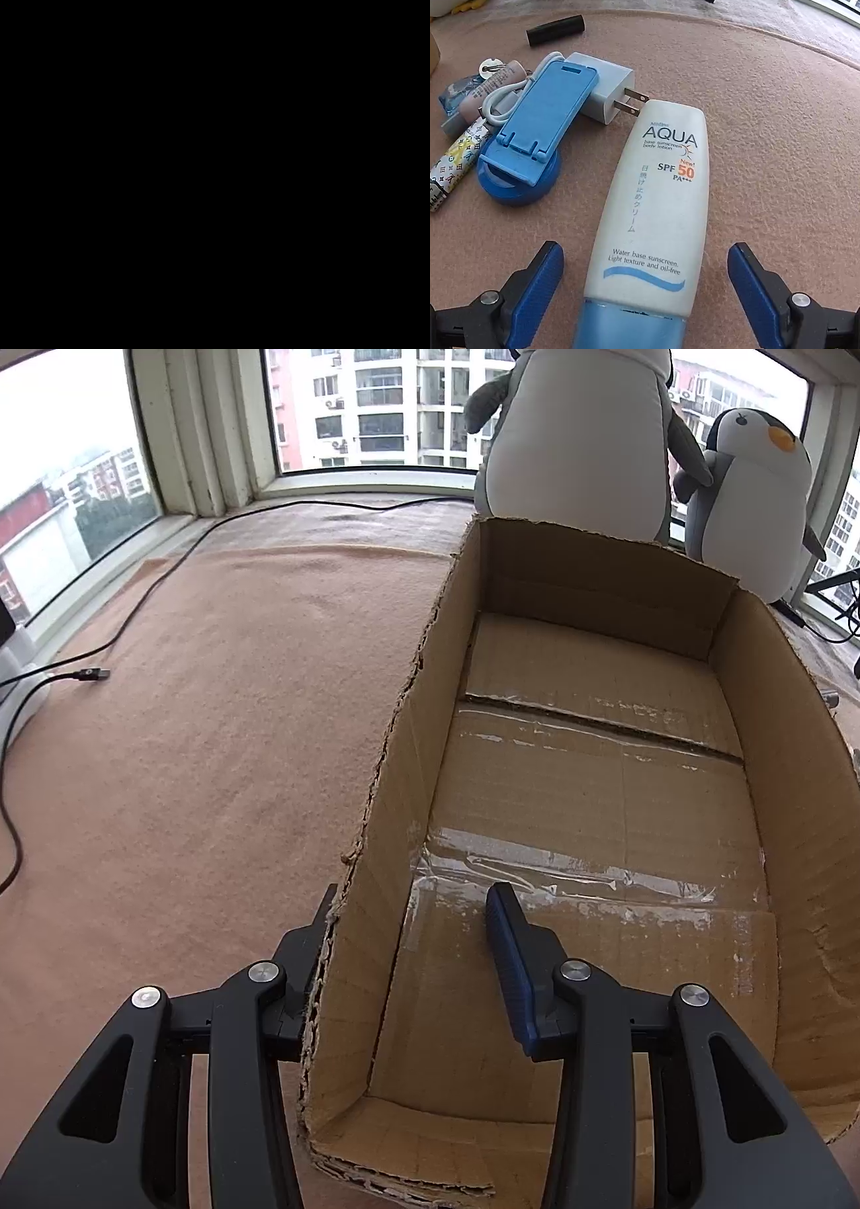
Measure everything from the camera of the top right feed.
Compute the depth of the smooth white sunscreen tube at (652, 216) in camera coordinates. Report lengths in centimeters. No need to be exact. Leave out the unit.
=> 11
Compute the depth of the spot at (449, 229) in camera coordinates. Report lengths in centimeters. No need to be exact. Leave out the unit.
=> 12
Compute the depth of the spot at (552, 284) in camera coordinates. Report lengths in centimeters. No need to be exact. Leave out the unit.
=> 10
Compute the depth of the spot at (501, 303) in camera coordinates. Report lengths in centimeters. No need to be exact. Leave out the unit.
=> 7
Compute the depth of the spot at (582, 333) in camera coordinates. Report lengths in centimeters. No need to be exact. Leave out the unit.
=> 9
